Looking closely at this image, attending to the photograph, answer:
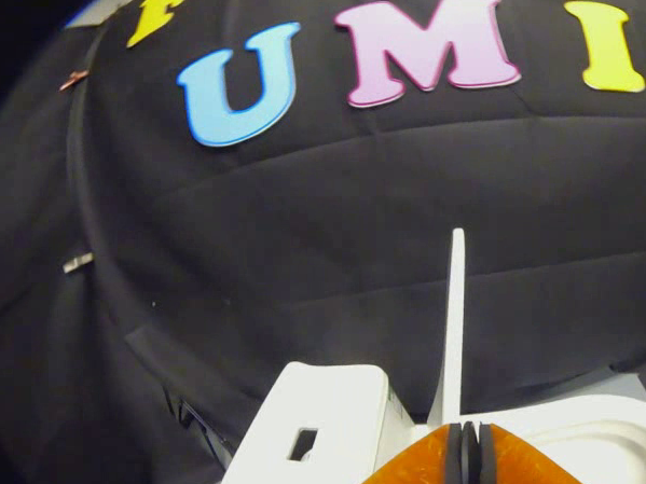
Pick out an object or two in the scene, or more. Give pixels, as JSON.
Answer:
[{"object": "white lid", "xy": [454, 318]}]

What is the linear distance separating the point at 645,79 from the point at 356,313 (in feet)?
3.393

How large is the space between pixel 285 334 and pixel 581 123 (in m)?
1.007

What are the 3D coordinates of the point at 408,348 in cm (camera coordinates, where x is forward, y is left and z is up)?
(91.1, -22.6, -34.3)

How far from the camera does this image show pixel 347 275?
2.864 feet

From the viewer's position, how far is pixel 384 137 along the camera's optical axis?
736mm

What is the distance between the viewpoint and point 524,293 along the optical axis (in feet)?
2.497

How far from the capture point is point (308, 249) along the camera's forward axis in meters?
0.876

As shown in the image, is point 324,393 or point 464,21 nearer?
point 324,393

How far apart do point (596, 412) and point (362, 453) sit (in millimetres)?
452

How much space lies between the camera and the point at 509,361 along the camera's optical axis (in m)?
0.854

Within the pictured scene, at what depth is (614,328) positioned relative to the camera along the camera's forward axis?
71.8 cm

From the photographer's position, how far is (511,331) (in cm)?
81.2

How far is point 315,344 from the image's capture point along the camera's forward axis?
981 millimetres

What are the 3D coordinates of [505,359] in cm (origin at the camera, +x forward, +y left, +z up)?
(85.4, -51.2, -39.8)

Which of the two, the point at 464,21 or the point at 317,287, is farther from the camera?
the point at 317,287

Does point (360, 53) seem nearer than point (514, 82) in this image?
No

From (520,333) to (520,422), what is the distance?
397 mm
